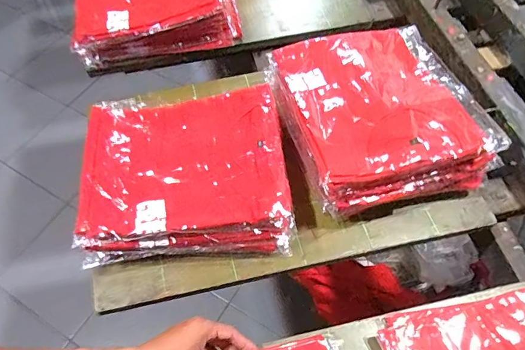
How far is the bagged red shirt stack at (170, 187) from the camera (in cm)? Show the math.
Opposite edges: (79, 187), (290, 187)
Physical span ≈ 32.6 cm
Span in pixels = 290 − 79 = 211 px
Focal length ≈ 410 px
Depth = focal length × physical span ÷ span in pixels = 410 × 32.6 ÷ 211 = 63.3 cm
